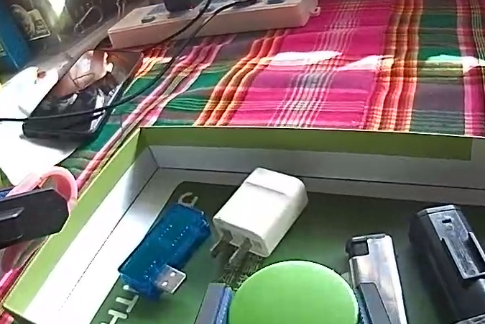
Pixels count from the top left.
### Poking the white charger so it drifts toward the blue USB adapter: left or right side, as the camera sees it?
Right.

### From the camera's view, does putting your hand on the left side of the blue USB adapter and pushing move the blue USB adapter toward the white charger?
Yes.

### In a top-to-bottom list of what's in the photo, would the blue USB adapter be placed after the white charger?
Yes.

